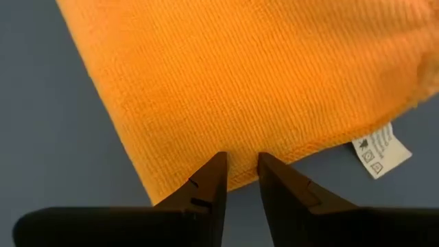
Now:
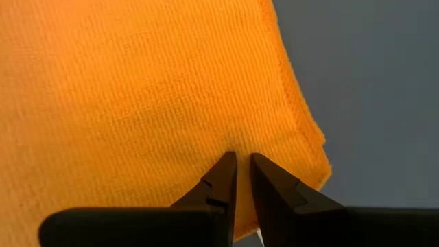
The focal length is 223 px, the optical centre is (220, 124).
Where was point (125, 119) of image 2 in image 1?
[222, 39]
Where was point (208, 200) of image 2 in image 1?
on the gripper
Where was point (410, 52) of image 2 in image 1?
out of view
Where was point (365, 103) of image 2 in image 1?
out of view
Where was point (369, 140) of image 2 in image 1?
out of view
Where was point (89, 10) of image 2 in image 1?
out of view
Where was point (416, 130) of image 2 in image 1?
out of view
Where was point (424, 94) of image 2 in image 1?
out of view
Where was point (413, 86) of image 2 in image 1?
out of view
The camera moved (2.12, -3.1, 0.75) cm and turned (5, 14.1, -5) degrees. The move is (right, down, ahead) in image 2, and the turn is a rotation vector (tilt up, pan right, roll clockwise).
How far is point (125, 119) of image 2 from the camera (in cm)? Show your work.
Match in image 1: (222, 39)
Lens distortion: small
With the camera's turn undone = (222, 39) rotated by (-5, -14.1, 5) degrees = (174, 57)
Parallax in y = 57 - 119 = -62 px
Pixels from centre = 57 - 124 = -67 px
Depth = (focal length * move down - pixels from centre * move ahead) / parallax = (223 * (-3.1) - (-67) * 0.75) / (-62) = (-691.3 - (-50.25)) / (-62) = -641.05 / (-62) = 10.3 cm
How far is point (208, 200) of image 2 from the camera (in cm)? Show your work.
Match in image 1: it moves with the camera, so can't triangulate
Depth ≈ 6.2 cm
